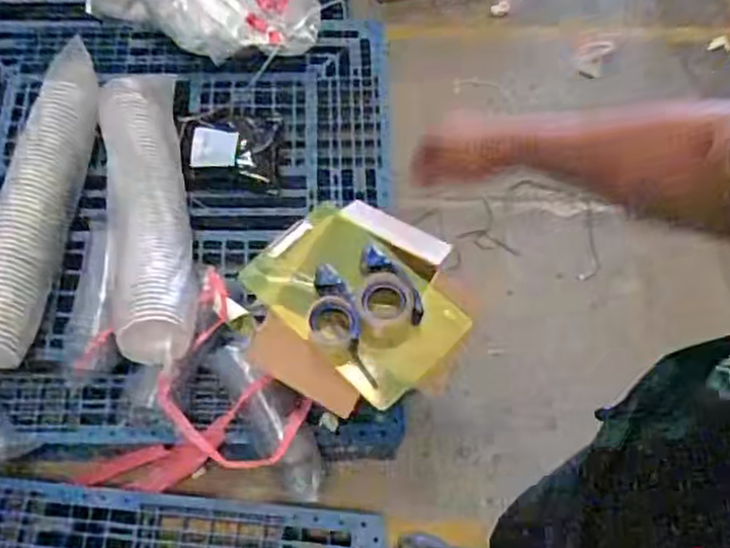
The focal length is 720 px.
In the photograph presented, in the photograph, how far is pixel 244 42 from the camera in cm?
165.3

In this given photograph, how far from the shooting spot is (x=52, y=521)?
1.243 metres

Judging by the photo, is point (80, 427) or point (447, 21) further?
point (447, 21)

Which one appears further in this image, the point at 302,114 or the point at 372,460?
the point at 302,114

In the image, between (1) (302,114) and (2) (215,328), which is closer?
(2) (215,328)

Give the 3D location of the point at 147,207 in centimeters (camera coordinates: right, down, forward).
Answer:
(-44.4, -13.5, 145.6)

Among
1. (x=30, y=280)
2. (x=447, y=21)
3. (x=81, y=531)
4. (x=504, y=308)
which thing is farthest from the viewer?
(x=447, y=21)

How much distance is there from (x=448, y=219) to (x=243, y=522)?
81.7cm

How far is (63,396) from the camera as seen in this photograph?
4.410 feet

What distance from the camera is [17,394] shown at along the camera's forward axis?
1.334 metres

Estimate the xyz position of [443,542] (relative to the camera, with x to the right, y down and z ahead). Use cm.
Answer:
(15.1, 51.7, 137.9)

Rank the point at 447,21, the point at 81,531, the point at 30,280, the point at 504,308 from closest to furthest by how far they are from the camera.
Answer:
the point at 81,531
the point at 30,280
the point at 504,308
the point at 447,21

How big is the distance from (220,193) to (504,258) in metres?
0.658

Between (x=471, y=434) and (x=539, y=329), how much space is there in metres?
0.304

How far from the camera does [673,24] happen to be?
6.457 feet

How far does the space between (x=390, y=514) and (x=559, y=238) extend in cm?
72.9

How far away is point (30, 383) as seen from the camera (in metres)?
1.348

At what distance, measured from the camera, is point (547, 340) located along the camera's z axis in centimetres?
162.8

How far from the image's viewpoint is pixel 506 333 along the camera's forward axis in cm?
163.7

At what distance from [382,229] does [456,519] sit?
580mm

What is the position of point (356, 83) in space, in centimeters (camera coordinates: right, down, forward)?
(-2.2, -44.9, 175.0)

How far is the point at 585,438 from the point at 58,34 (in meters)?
1.544

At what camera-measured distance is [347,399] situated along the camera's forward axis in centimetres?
115.8
